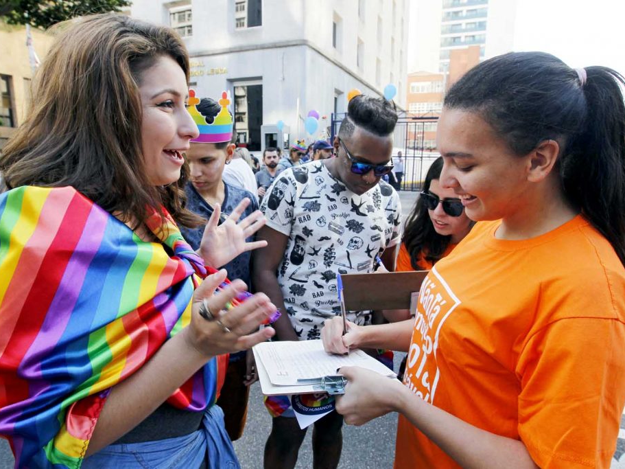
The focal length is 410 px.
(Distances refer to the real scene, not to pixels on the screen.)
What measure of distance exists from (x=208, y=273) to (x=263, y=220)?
462 millimetres

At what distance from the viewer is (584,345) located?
0.81 meters

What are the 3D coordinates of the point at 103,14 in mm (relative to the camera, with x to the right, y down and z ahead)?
(-565, -594, 1083)

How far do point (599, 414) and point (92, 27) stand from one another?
143cm

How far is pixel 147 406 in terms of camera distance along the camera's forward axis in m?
0.88

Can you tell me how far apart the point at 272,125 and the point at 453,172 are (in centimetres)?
1717

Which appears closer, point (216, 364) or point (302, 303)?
point (216, 364)

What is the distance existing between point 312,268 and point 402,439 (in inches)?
33.1

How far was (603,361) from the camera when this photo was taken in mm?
803

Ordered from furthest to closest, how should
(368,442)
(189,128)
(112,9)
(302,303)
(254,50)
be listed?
(254,50) > (112,9) > (368,442) > (302,303) > (189,128)

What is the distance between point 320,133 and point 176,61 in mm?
17776

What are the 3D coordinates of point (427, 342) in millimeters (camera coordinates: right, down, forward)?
(321, 305, 1162)

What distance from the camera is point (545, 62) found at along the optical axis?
98 centimetres

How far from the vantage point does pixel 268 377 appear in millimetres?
1210

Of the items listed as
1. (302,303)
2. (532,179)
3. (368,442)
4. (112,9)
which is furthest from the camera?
(112,9)

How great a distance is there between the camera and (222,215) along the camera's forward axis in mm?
2145

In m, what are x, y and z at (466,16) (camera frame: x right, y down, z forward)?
(29.86, -42.53, 80.78)

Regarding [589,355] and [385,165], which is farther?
[385,165]

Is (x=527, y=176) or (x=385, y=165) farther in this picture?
(x=385, y=165)

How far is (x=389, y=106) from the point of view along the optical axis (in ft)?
6.75

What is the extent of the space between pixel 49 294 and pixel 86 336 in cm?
11

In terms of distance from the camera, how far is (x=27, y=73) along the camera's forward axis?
18848 millimetres

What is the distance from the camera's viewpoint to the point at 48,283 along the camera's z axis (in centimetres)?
77
